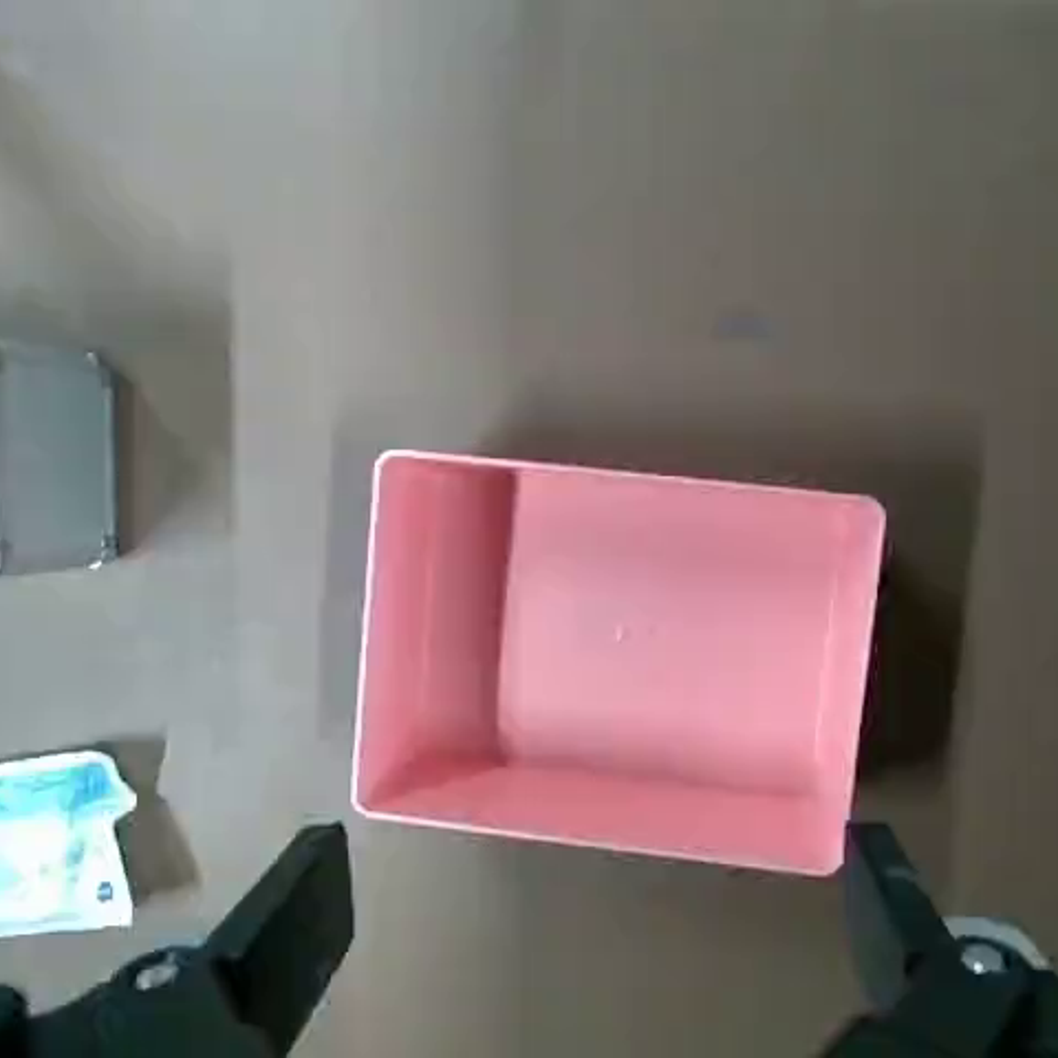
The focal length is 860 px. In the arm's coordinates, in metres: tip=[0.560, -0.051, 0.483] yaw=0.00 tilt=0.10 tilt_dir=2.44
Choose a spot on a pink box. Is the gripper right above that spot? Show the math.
Pink box: pixel (605, 810)
Going straight down, the gripper lands at: (693, 575)
Offset right in the image ≈ -0.059 m
Offset up in the image ≈ -0.155 m
Image right, in the arm's axes = (cos(yaw), sin(yaw)) = (cos(0.00), sin(0.00)) = (1.000, 0.000)
Image up, in the arm's axes = (-sin(yaw), cos(yaw)) = (0.000, 1.000)
Move = offset right · image right + offset up · image up = -0.059 · (1.000, 0.000) + (-0.155) · (0.000, 1.000) = (-0.059, -0.155) m
Target = tip + move = (0.560, -0.051) + (-0.059, -0.155) = (0.501, -0.206) m
Length of the move = √((-0.059)² + (-0.155)²) = 0.166 m
Lined up (within 0.02 m)? 0.166 ≥ 0.02, so no
